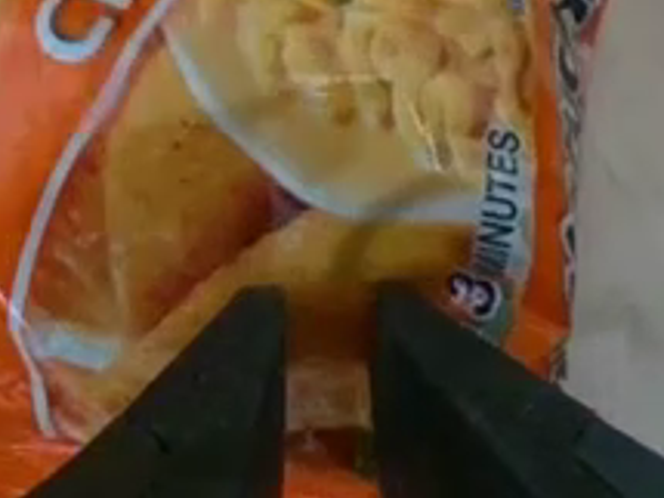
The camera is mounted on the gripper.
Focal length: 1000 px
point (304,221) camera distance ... 100 millimeters
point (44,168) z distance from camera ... 103 millimeters
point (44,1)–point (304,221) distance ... 38 millimeters
